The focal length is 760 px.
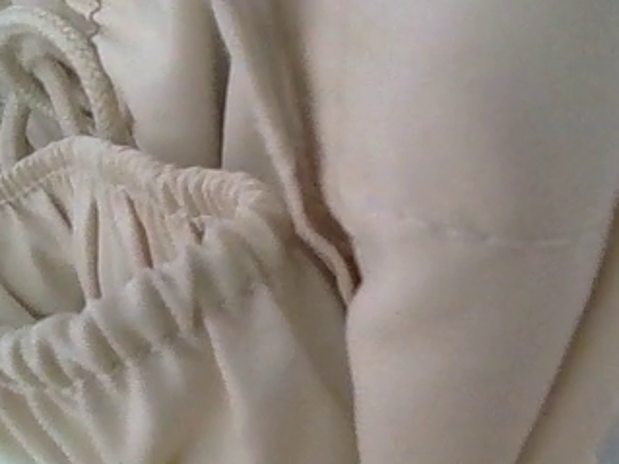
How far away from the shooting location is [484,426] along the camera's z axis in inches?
2.73

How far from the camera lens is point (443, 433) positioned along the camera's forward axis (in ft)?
0.228

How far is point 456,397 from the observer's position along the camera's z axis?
0.228 ft

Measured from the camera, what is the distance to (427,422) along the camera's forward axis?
0.070m
